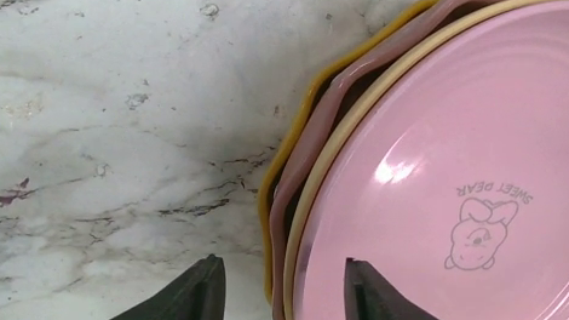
Operator: Which side of the image has the pink plate at pixel x=510, y=186 in it, left or right?
Robot: Right
Operator: To slide the pink plate at pixel x=510, y=186 to the nearest side edge of the photo, which way should it move, left or right?
Robot: Right
